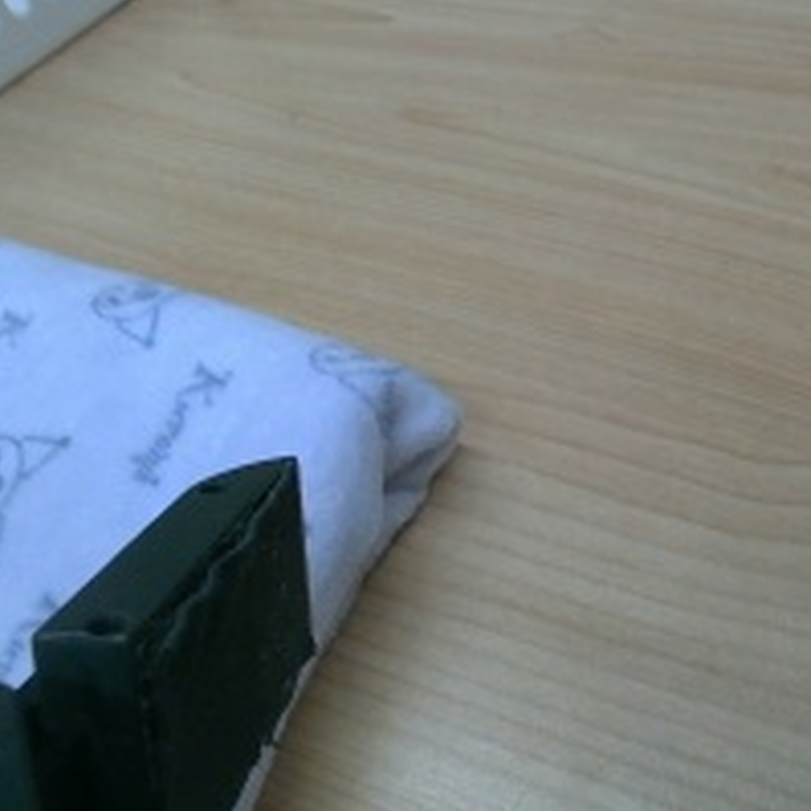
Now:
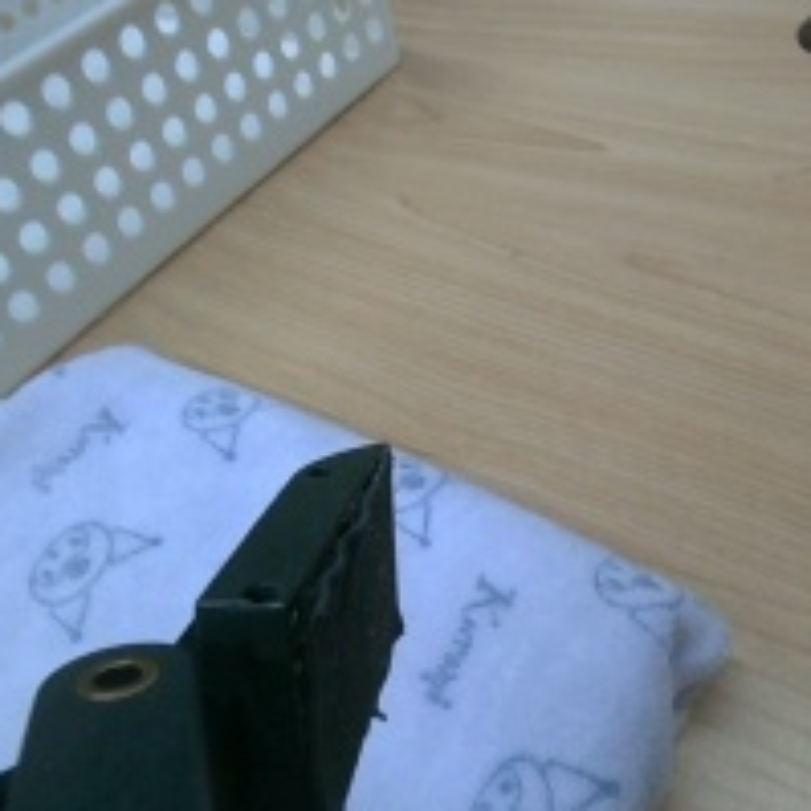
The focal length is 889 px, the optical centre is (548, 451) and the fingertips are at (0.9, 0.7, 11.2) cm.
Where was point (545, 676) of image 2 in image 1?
[249, 438]
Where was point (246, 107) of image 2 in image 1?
out of view
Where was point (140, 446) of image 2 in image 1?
out of view
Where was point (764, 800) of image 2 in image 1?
[497, 570]
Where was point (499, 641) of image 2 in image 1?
[210, 418]
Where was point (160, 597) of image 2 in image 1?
out of view
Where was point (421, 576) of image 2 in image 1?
[143, 374]
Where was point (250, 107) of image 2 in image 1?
out of view
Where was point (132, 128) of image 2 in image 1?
out of view
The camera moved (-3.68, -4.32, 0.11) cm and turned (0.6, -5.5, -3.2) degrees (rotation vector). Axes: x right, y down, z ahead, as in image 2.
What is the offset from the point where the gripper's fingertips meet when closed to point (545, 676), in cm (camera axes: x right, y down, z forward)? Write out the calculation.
Same point in image 1: (249, 438)
Lens distortion: small
Corrected for the turn = (249, 438) rotated by (-0.6, 5.5, 3.2) degrees = (342, 434)
Shift in y = 434 - 676 = -242 px
Pixels from centre = 434 - 451 = -17 px
Depth = (focal length * move down - pixels from centre * move ahead) / shift = (889 * (-4.32) - (-17) * 0.11) / (-242) = (-3840.48 - (-1.87)) / (-242) = -3838.61 / (-242) = 15.9 cm
Right of the camera = (x - centre x) * depth / focal length = (545 - 548) * 15.9 / 889 = -0.1 cm
Down from the camera = (y - centre y) * depth / focal length = (676 - 451) * 15.9 / 889 = 4.0 cm
Offset = (right, down, depth) - fingertips = (-0.1, 4.0, 15.9) - (0.9, 0.7, 11.2) = (-1.0, 3.3, 4.7) cm
If I closed now, would that point be between the fingertips? no
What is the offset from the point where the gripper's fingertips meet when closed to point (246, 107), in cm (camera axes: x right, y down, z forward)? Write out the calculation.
Same point in image 1: out of view, so can't triangulate
Estimated depth: about 31.3 cm
Right of the camera = (x - centre x) * depth / focal length = (246 - 548) * 31.3 / 889 = -10.6 cm
Down from the camera = (y - centre y) * depth / focal length = (107 - 451) * 31.3 / 889 = -12.1 cm
Offset = (right, down, depth) - fingertips = (-10.6, -12.1, 31.3) - (0.9, 0.7, 11.2) = (-11.5, -12.8, 20.1) cm
If I closed now, would that point be between the fingertips? no
